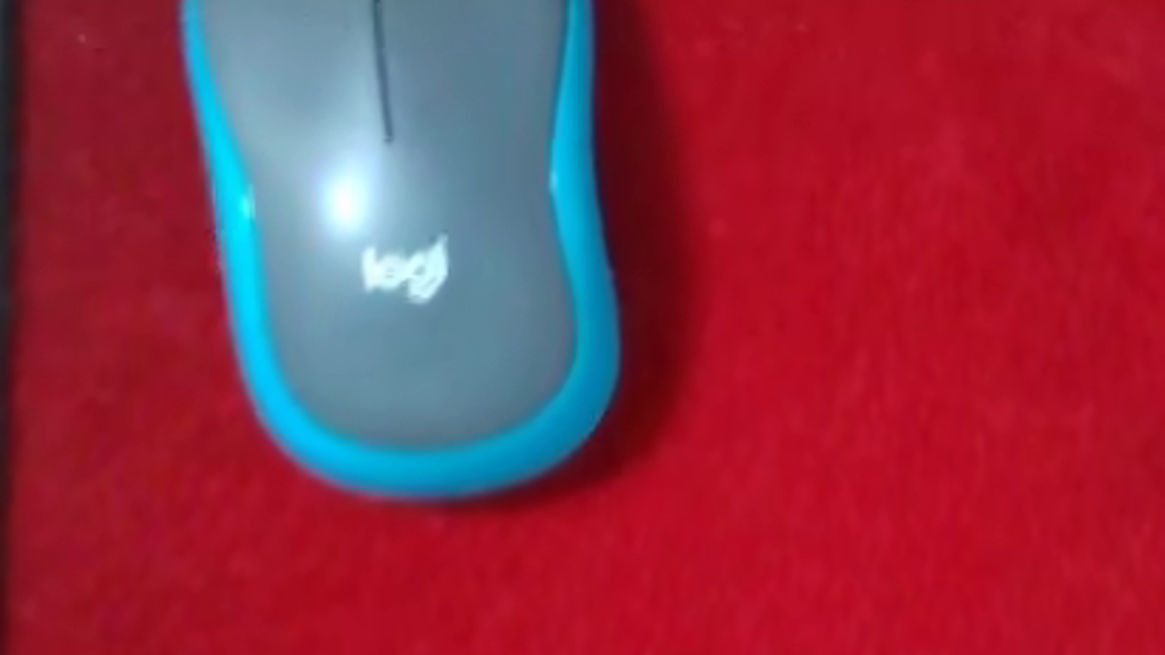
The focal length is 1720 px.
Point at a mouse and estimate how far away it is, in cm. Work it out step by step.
Pixel: (401, 171)
Edges: (208, 184), (592, 153)
Span in the image = √((592 − 208)² + (184 − 153)²) = 385 px
Physical span ≈ 5.4 cm
Depth = focal length × physical span / span in the image = 1720 × 5.4 / 385 = 24.1 cm
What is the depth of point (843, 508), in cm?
27.6
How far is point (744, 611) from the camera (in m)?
0.28
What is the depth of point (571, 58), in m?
0.25
